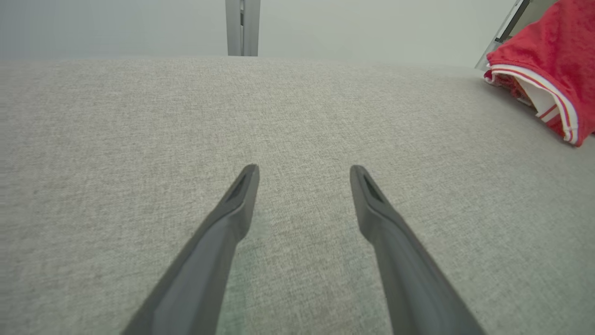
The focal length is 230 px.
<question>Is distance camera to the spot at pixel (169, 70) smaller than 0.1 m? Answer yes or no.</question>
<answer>no</answer>
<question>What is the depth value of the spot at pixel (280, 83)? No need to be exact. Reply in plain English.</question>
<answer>The z-distance from the camera to the spot at pixel (280, 83) is 0.23 m.</answer>
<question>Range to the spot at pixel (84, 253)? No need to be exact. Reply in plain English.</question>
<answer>The spot at pixel (84, 253) is at a depth of 0.09 m.</answer>
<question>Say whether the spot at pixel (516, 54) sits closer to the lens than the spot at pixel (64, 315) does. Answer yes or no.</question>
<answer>no</answer>
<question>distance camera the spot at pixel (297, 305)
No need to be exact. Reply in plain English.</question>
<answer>Seen from the camera, the spot at pixel (297, 305) lies at a depth of 0.09 m.</answer>
